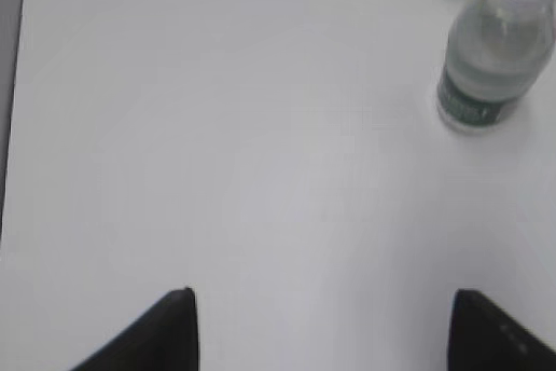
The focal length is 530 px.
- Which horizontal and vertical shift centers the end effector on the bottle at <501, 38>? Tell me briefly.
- That's 0.097 m right and 0.048 m up.
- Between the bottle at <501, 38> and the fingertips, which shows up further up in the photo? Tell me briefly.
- The bottle at <501, 38> is further up in the photo.
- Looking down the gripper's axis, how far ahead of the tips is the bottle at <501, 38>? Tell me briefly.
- That'd be 0.192 m.
